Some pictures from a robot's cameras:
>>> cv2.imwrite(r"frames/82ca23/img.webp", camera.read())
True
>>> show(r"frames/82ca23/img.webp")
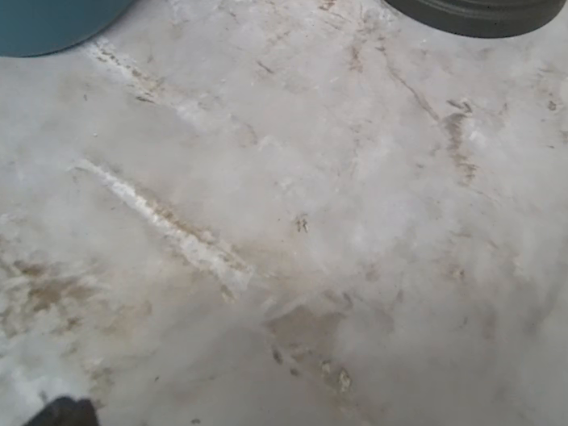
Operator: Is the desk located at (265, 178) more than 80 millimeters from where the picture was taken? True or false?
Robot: true
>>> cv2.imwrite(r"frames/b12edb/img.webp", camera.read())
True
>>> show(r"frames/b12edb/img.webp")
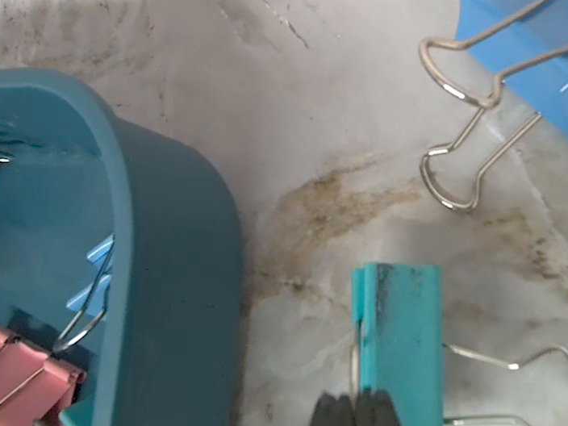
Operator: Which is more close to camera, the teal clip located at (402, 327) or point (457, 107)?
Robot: Going with the teal clip located at (402, 327).
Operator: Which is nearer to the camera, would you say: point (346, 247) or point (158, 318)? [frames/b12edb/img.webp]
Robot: That's point (158, 318).
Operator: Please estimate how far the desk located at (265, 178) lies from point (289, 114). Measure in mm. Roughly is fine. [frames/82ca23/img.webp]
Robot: They're about 27 millimeters apart.
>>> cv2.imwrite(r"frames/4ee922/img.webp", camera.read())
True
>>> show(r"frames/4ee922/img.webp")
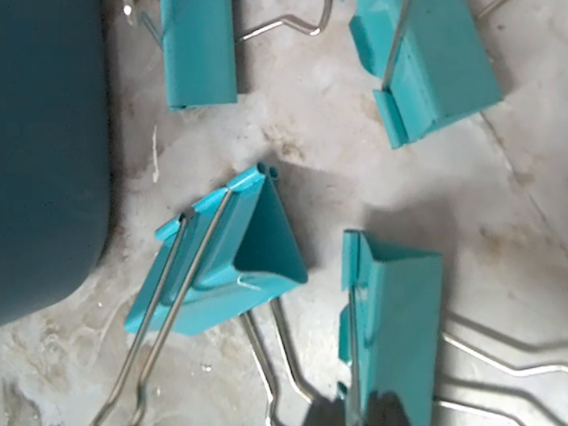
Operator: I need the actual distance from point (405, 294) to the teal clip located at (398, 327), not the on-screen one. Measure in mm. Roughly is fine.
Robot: Looks like 7 millimeters.
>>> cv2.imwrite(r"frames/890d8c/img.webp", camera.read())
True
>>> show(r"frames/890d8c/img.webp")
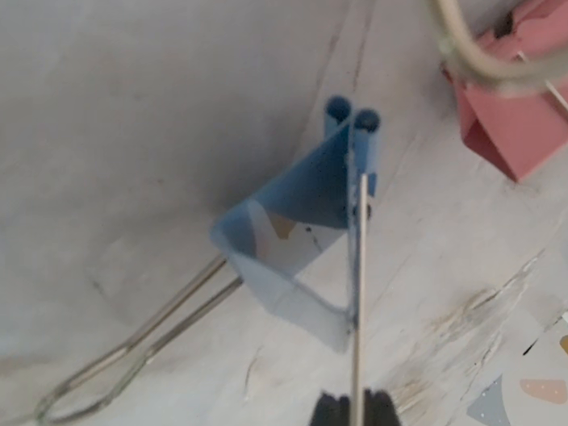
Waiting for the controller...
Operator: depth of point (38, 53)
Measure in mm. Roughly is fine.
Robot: Roughly 65 millimeters from the viewpoint.
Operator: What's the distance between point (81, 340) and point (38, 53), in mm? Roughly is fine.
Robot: Best guess: 56 millimeters.
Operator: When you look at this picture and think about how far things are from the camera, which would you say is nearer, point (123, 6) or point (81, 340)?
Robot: Should be point (123, 6).
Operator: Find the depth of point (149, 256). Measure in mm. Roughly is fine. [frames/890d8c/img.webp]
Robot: It's roughly 101 millimeters from the lens.
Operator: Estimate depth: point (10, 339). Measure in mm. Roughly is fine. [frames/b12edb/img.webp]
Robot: 236 millimeters.
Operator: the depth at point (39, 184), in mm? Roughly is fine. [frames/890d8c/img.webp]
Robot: I'd say 79 millimeters.
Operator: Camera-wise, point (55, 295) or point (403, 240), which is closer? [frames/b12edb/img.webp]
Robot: Point (403, 240) is closest.
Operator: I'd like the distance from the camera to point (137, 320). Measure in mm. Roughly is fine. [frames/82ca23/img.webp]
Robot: Roughly 168 millimeters.
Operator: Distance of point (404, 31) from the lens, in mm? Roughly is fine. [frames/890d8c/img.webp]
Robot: About 93 millimeters from the camera.
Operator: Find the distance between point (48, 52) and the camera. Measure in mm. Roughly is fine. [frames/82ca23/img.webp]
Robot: 205 millimeters or so.
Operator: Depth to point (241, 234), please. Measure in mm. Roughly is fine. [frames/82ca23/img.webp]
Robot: Somewhere near 179 millimeters.
